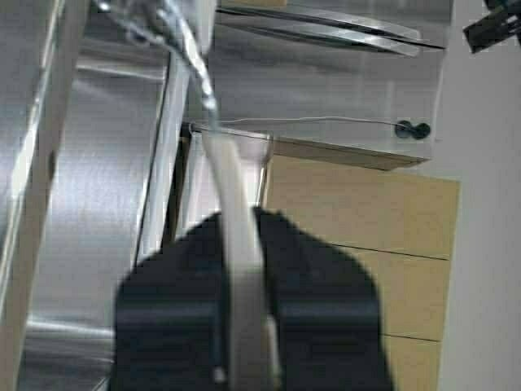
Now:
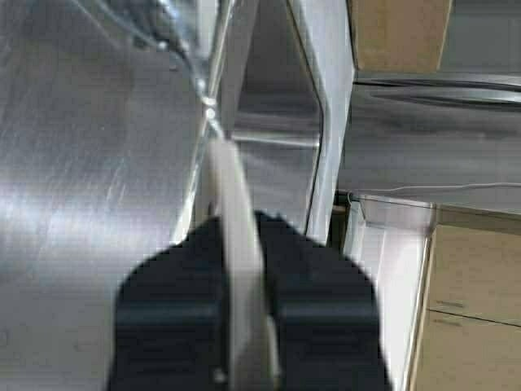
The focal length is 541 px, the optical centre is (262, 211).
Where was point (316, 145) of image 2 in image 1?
[162, 79]
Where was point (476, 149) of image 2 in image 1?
[309, 82]
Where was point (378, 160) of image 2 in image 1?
[217, 89]
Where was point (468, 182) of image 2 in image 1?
[302, 114]
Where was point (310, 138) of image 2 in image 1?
[155, 70]
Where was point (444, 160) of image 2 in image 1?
[281, 92]
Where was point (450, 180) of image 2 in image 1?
[285, 112]
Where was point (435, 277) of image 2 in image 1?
[270, 204]
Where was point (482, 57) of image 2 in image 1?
out of view
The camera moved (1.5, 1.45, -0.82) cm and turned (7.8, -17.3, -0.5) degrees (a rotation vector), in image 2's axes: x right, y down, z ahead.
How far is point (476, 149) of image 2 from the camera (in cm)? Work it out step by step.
Same point in image 1: (309, 82)
Lens distortion: small
Corrected for the turn = (309, 82) rotated by (-7.8, 17.3, 0.5) degrees = (481, 153)
Parallax in x = 481 − 476 = 5 px, too small to triangulate
Depth by eye ≈ 181.2 cm
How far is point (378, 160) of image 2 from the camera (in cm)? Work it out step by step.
Same point in image 1: (217, 89)
Lens distortion: small
Corrected for the turn = (217, 89) rotated by (-7.8, 17.3, 0.5) degrees = (383, 164)
Parallax in x = 383 − 378 = 5 px, too small to triangulate
Depth by eye ≈ 191.3 cm
